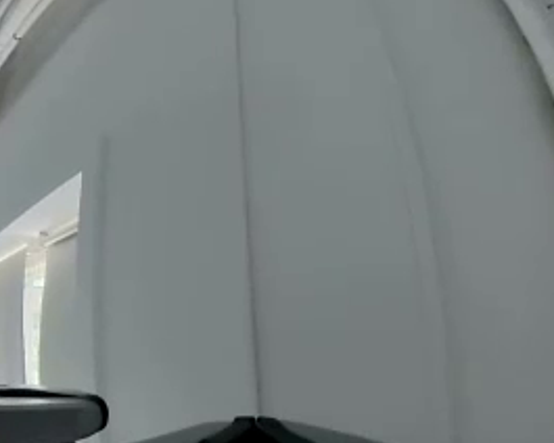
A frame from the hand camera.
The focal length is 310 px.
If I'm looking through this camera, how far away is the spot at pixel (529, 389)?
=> about 12.4 in
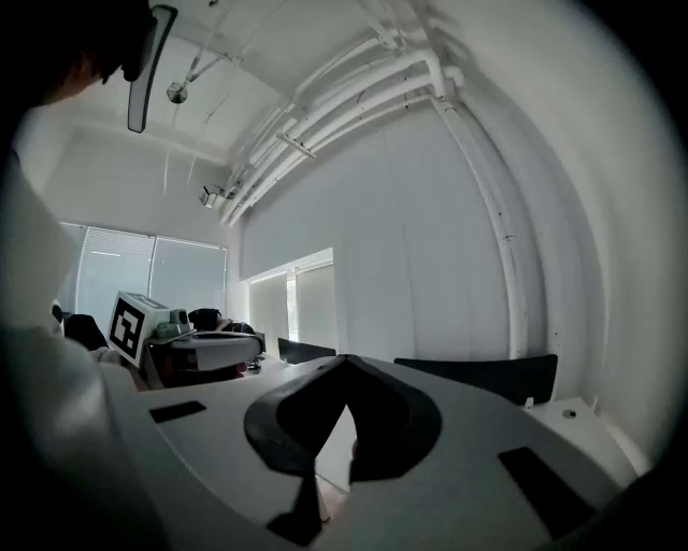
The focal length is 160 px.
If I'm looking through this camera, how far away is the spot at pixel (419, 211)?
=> about 36.5 in
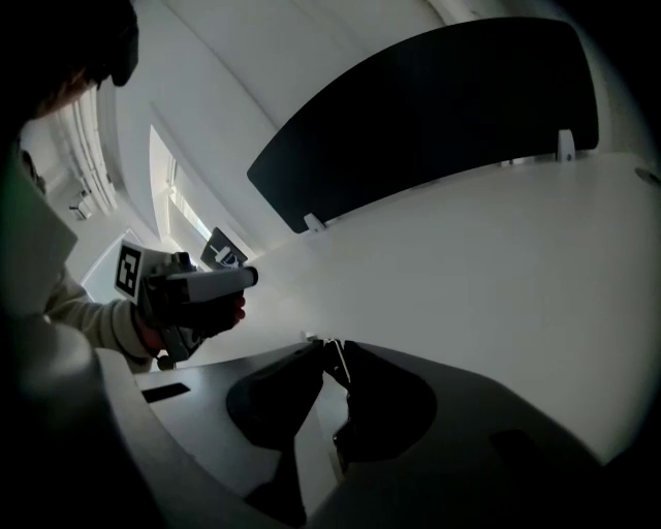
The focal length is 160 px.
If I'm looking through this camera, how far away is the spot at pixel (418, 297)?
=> about 6.1 in
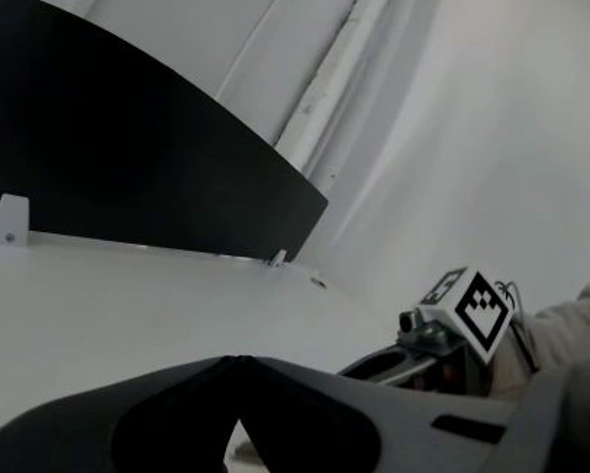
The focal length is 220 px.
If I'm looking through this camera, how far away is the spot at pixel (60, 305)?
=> about 5.0 in
